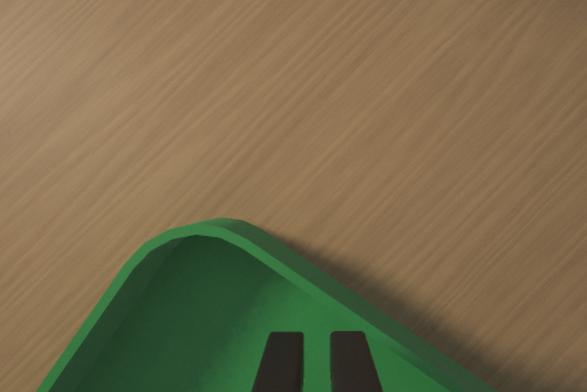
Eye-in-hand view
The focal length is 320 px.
how far to pixel column 297, row 242 from the fingertips
Use millimeters. Digits only. Answer: 56
